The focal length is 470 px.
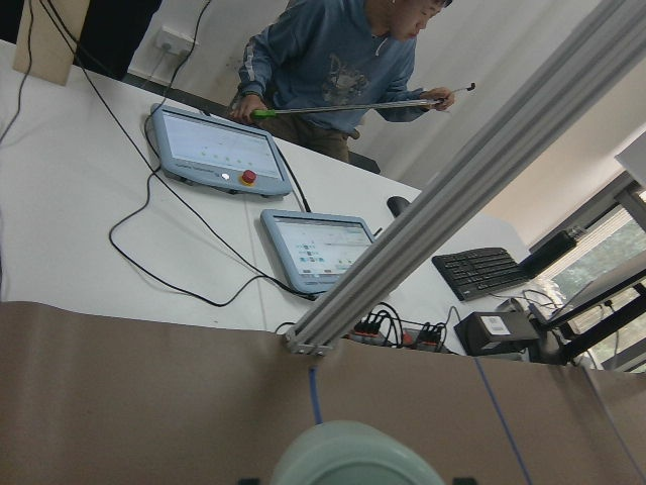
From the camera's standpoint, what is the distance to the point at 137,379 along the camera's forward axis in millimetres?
504

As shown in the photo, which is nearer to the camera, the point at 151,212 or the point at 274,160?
the point at 151,212

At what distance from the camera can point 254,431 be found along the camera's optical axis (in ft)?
1.737

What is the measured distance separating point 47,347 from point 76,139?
1.524 ft

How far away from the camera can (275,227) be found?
0.895 meters

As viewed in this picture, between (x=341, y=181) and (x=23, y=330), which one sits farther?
(x=341, y=181)

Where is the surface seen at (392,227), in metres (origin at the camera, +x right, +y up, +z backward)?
(0.078, 0.019, -0.532)

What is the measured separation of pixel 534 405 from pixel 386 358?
1.005 feet

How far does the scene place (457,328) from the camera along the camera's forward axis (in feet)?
3.269

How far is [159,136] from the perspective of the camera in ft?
2.845

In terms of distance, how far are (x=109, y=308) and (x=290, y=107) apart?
3.464ft

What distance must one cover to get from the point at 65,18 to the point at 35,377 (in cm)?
61.5

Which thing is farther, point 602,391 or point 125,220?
point 602,391

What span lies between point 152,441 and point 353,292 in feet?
0.873

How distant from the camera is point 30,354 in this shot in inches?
18.45

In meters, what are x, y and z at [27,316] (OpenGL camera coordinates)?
(-0.312, -0.076, -0.493)

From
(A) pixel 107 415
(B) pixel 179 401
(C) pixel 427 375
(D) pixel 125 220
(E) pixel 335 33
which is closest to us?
(A) pixel 107 415

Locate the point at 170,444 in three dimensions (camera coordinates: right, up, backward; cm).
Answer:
(-15.6, -20.3, -47.6)

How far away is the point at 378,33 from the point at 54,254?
109.4cm

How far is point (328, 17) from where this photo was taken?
1341mm

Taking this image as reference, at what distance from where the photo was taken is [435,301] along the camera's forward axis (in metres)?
1.047

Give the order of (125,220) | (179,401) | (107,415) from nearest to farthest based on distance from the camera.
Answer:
(107,415) < (179,401) < (125,220)

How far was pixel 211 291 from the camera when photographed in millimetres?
758
